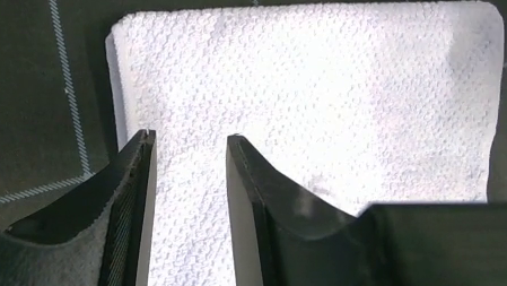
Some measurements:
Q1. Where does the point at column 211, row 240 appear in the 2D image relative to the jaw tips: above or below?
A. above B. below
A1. B. below

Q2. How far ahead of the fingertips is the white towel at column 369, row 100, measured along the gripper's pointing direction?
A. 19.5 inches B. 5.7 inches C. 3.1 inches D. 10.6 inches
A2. C. 3.1 inches

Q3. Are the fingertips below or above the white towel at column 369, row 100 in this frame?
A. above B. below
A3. B. below

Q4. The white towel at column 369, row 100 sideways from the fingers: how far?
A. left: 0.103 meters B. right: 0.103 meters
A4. B. right: 0.103 meters

